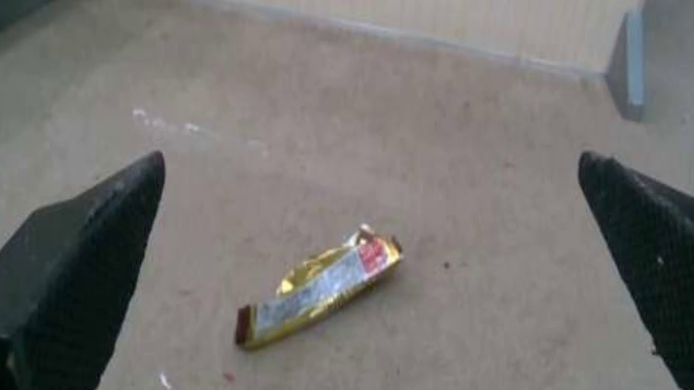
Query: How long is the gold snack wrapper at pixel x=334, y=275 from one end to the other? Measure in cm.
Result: approximately 19.2 cm
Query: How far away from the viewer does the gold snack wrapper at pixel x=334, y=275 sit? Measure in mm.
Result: approximately 499 mm
